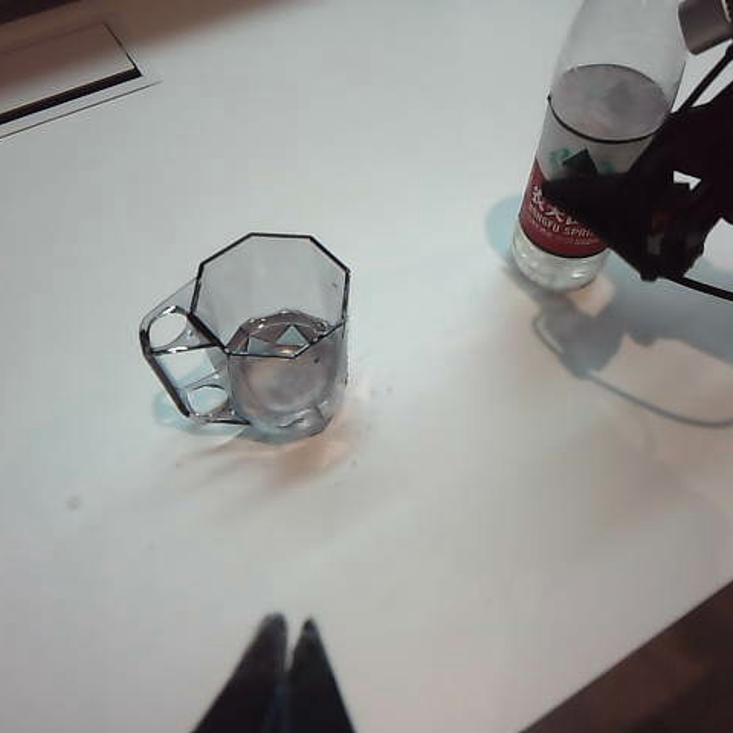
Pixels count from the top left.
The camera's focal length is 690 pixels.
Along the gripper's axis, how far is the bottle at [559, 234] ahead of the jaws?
About 350 millimeters.

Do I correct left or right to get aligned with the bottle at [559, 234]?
Right, no doubt.

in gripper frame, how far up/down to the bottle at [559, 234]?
Go 55 millimeters down.

